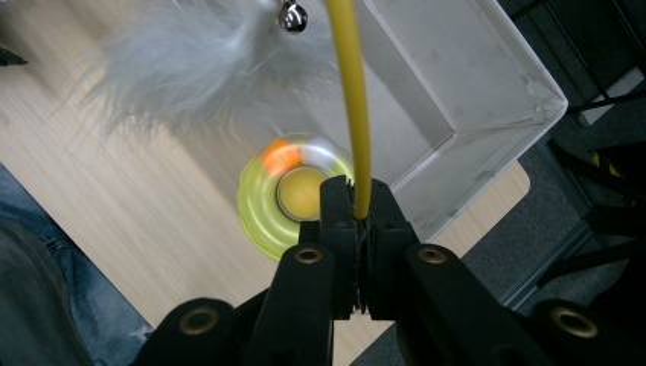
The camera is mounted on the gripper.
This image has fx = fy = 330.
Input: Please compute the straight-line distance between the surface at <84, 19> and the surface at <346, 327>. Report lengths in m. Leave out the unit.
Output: 0.569
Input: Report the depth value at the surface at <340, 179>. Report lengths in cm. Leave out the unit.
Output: 13.4
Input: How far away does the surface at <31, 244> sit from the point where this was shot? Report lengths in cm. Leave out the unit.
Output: 42.9
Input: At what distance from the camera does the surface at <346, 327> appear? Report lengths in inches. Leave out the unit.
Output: 19.8
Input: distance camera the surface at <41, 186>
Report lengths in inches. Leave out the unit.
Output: 16.8
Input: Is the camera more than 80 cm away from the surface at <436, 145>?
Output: No
